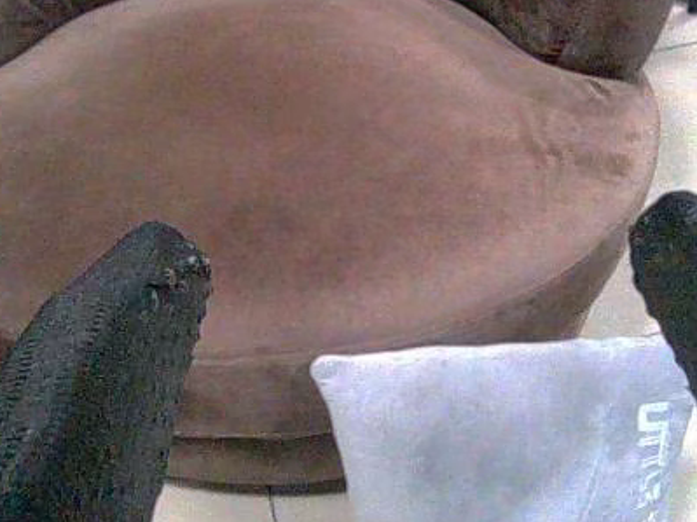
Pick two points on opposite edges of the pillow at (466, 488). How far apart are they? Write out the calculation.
Real span ≈ 23.4 cm
Opposite edges: (350, 494), (669, 480)
Span in the image = sqrt((669 - 350)^2 + (494 - 480)^2) = 319 px
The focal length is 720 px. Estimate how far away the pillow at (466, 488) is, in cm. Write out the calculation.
Depth = focal length * real span / span in the image = 720 * 23.4 / 319 = 52.8 cm
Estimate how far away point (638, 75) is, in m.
0.721
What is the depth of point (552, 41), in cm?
70.4
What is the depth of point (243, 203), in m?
0.564
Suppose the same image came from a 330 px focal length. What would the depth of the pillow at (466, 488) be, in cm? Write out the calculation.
Depth = focal length * real span / span in the image = 330 * 23.4 / 319 = 24.2 cm
